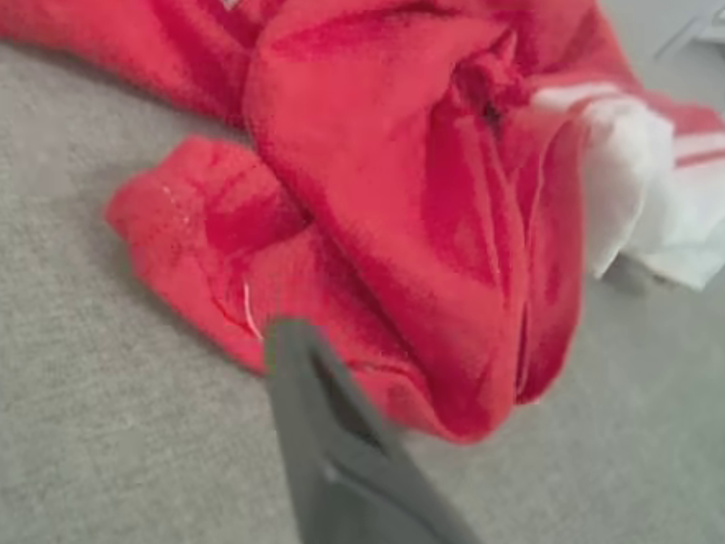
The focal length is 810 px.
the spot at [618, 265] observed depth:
32.0 cm.
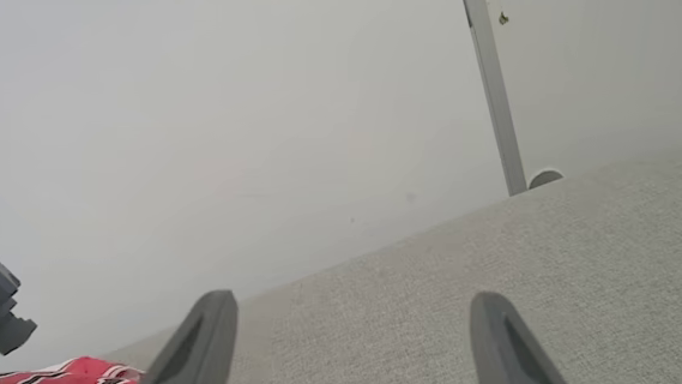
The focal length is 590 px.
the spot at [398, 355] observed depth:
31.2 cm.
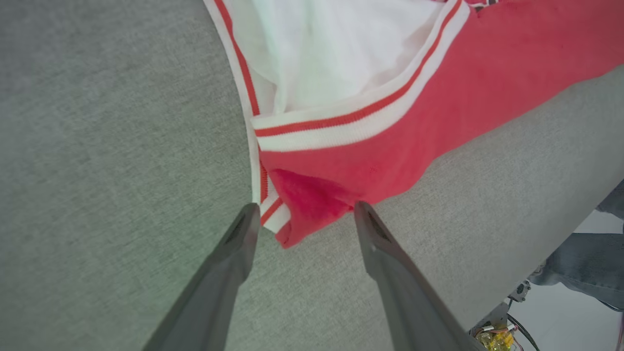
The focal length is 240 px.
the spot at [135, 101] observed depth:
11.3 cm.
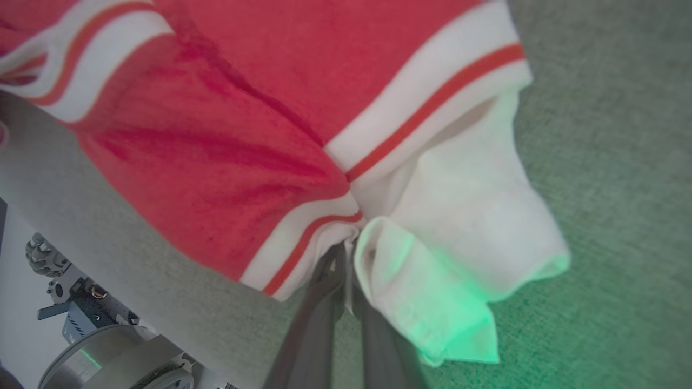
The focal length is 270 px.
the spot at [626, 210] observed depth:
6.6 cm.
